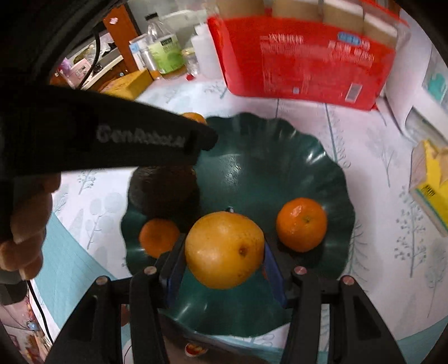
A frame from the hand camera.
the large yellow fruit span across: 0.047 metres.
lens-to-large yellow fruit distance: 0.085 metres.
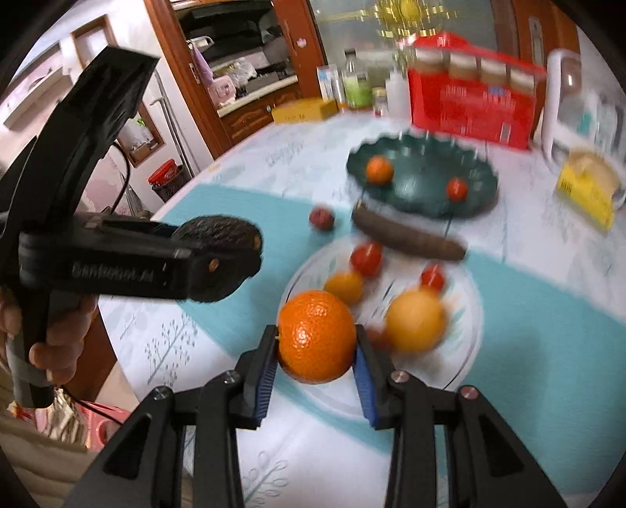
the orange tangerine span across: 0.036 metres.
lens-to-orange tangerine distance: 0.099 metres.
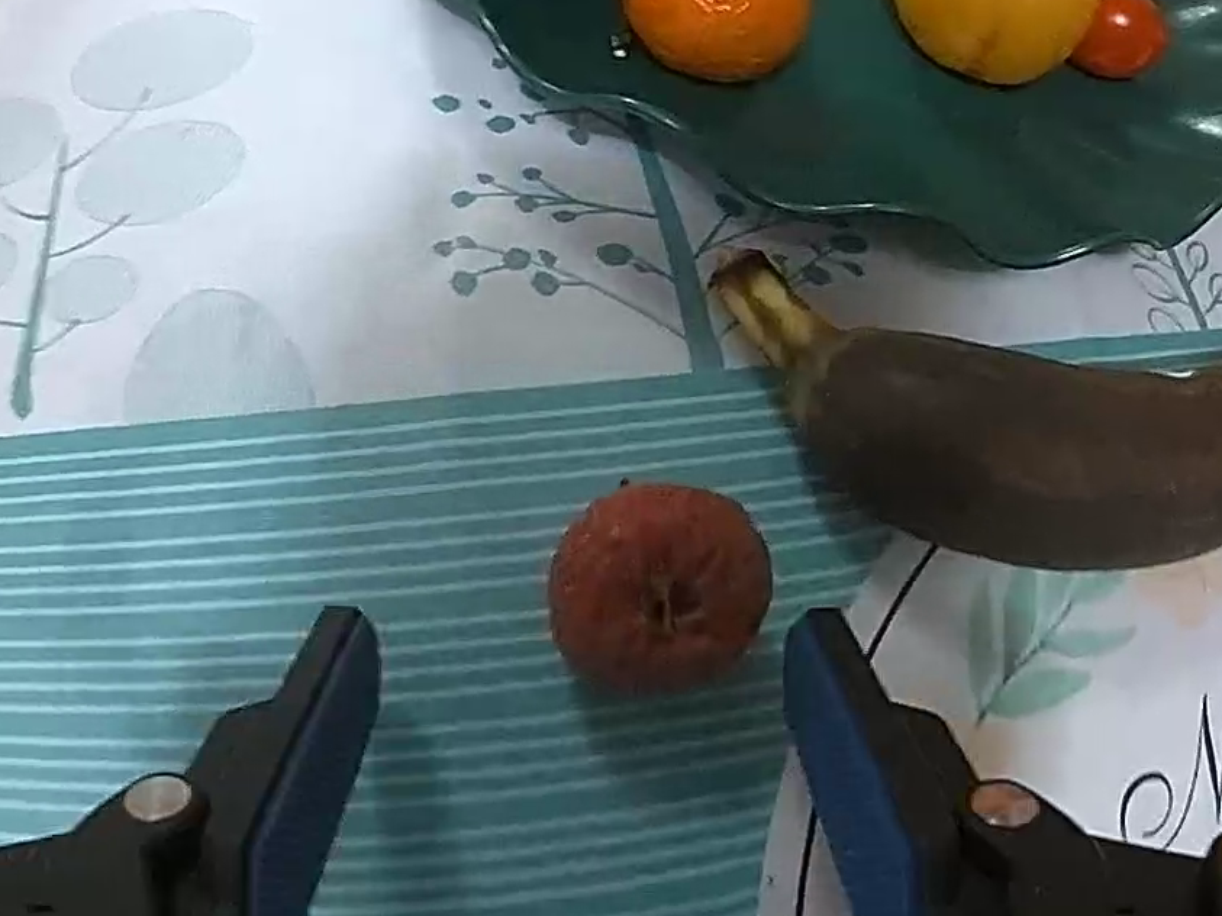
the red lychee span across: 0.031 metres.
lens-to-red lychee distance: 0.115 metres.
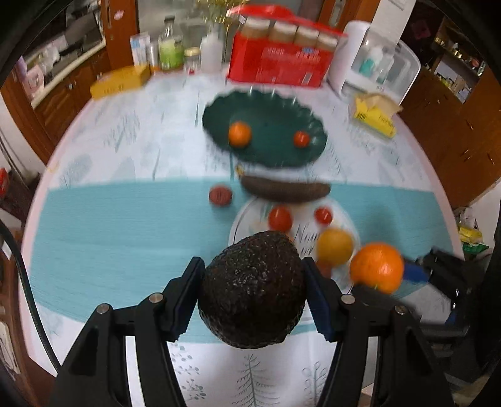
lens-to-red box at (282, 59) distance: 0.367 metres.
